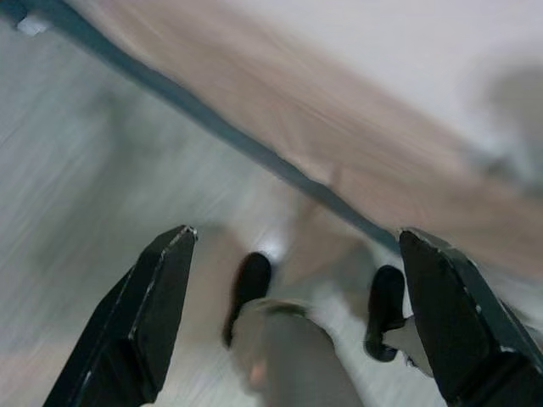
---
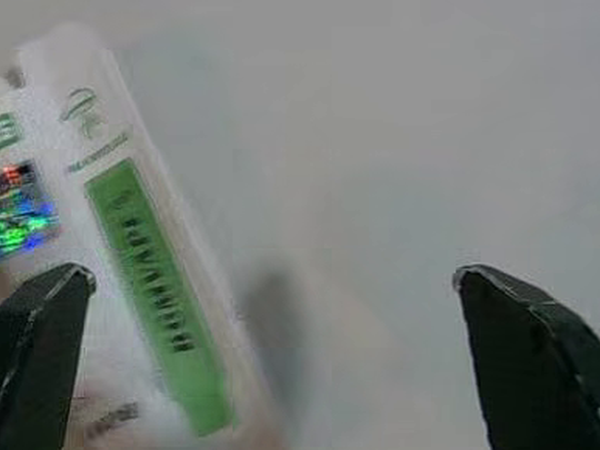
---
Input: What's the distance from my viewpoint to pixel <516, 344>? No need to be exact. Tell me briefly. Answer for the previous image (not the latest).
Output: Maybe 6 cm.
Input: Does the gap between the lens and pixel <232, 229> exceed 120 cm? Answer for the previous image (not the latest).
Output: nope
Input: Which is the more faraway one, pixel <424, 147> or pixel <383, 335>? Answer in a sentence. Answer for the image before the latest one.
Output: Pixel <383, 335> lies farther out.
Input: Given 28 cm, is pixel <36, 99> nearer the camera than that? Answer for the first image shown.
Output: nope
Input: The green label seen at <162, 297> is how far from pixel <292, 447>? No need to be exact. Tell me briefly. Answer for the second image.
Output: About 5 cm apart.
